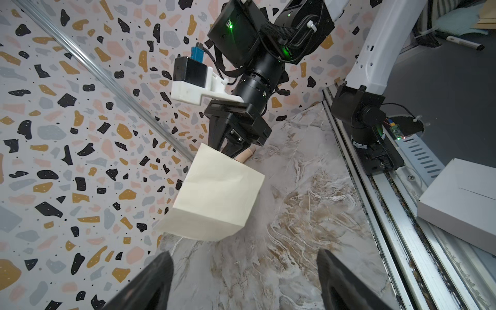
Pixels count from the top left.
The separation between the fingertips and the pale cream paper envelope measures 5 inches.
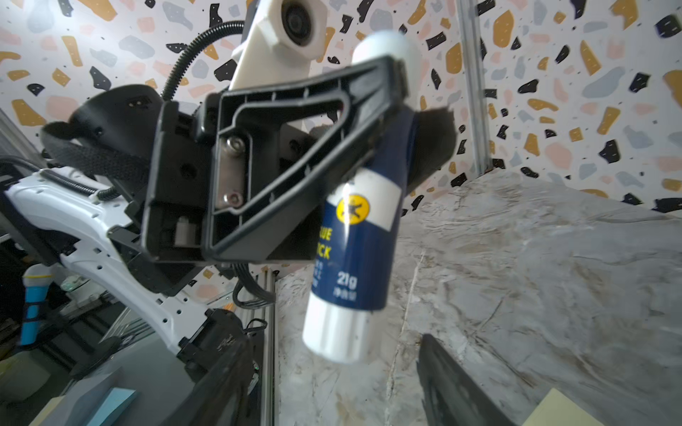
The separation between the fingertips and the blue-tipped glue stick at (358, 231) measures 2 inches.
